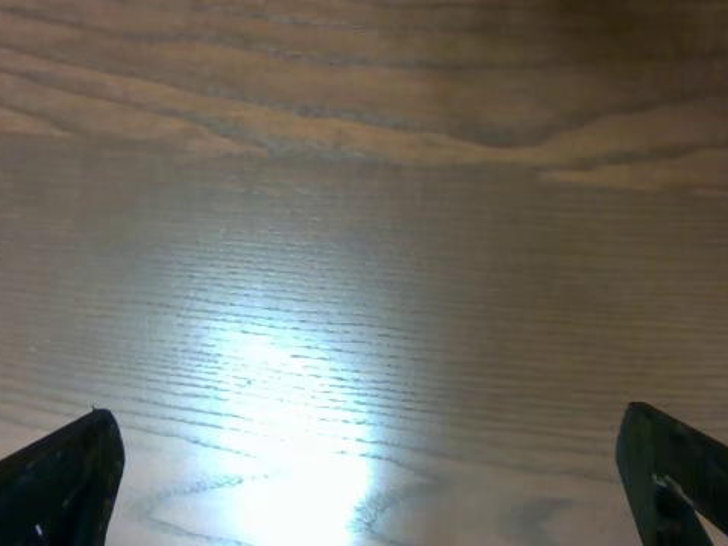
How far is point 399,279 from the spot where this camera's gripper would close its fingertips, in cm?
17.3

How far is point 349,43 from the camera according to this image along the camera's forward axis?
0.788 ft

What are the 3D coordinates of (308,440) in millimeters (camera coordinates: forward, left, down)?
(287, 32, 98)

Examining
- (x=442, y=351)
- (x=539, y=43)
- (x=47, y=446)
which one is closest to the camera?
(x=47, y=446)

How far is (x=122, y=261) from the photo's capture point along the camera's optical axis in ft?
0.886

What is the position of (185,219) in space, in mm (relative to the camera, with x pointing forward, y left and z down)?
(263, 96, -29)

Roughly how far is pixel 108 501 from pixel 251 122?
19.9 cm

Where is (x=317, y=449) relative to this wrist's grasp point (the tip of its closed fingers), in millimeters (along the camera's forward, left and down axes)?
(193, 26, 69)

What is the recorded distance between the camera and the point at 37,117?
256mm

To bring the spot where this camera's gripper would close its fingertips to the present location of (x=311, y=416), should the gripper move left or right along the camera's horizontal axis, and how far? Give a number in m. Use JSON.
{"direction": "left", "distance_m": 0.029}

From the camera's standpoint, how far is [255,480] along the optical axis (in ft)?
0.966

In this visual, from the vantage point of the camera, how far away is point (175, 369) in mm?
282

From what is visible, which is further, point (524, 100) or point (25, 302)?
point (25, 302)

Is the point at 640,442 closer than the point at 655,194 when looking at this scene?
Yes

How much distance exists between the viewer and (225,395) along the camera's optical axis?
0.283 meters

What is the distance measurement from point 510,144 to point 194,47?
165mm

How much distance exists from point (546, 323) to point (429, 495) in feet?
0.400

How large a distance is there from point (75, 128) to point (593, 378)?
1.013 feet

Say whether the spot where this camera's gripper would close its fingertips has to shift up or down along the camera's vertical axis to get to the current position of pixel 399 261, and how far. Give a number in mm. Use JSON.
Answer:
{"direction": "up", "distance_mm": 40}

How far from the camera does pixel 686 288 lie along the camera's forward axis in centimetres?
25.6

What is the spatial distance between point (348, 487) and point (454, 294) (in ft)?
0.434

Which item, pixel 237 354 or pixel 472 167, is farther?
pixel 237 354

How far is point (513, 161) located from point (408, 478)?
18.8 cm

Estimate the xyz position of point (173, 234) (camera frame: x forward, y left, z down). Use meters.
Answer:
(0.265, 0.103, -0.021)

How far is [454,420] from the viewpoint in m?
0.279

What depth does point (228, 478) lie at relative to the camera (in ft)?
0.968

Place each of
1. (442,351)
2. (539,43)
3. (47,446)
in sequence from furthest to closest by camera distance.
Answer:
(442,351), (539,43), (47,446)
